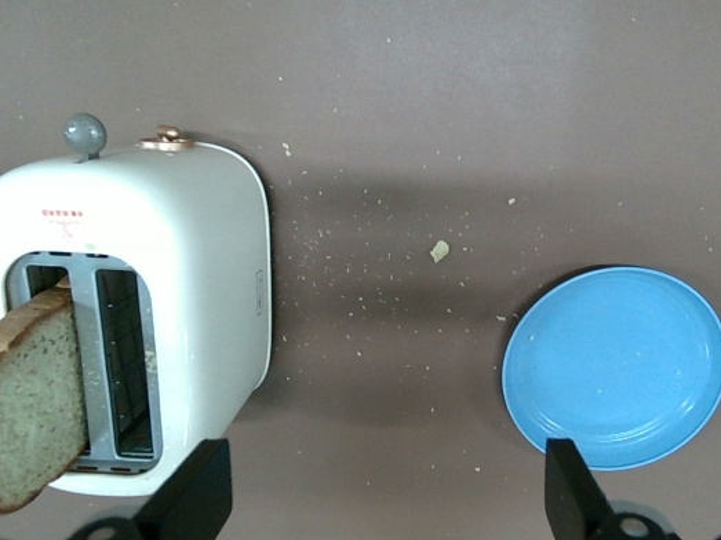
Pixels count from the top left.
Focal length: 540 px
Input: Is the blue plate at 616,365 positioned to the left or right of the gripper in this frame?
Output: Right.
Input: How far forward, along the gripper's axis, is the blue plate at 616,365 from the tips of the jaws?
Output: 317 mm.
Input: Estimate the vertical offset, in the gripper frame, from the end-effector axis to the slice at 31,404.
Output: Down by 36 mm.
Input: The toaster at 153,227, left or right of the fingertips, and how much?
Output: Left by 145 mm.
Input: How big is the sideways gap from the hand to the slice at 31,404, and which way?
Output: Left by 208 mm.
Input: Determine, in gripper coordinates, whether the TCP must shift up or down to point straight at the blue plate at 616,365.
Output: Down.
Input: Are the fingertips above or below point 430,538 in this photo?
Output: Above.
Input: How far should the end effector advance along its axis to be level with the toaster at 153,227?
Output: 146 mm.
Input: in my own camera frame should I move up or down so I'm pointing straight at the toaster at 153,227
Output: Up.
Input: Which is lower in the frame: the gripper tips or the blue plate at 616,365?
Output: The gripper tips.
